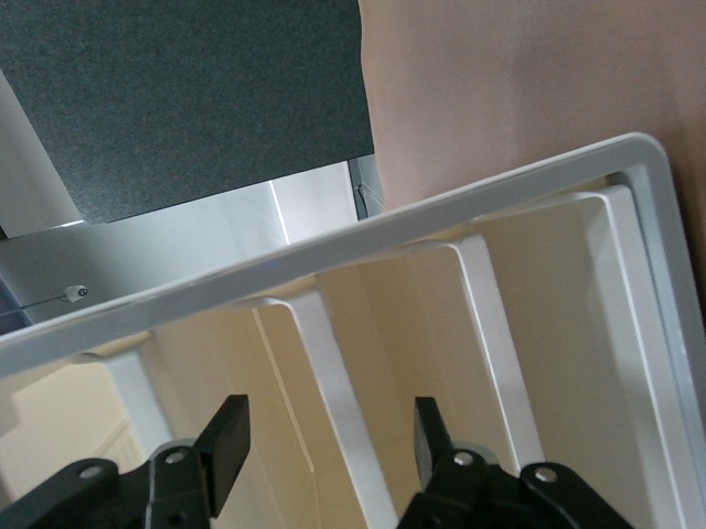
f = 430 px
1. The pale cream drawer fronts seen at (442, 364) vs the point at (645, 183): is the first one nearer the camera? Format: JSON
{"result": false}
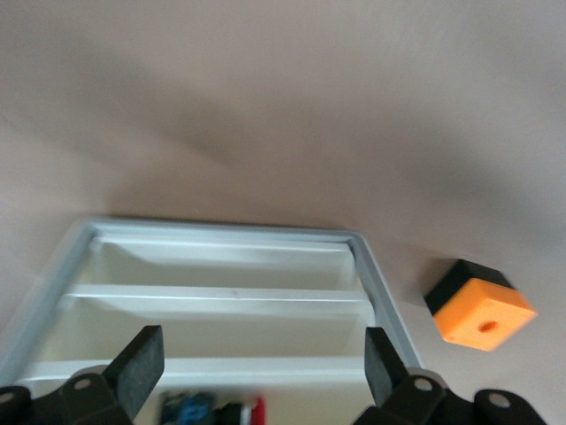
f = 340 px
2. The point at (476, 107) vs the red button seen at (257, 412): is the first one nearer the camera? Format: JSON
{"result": false}
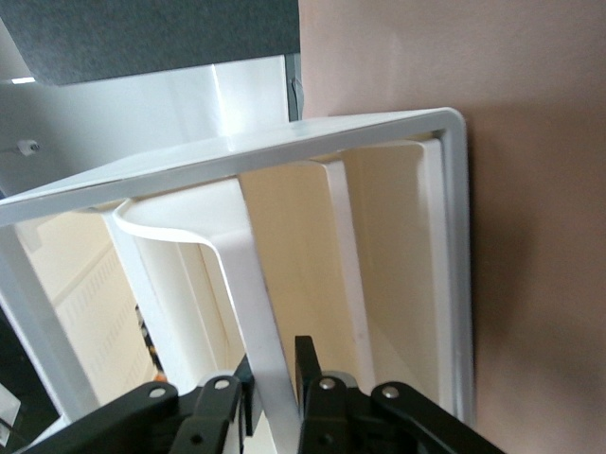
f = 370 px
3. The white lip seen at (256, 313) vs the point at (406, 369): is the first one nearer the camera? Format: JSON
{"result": true}
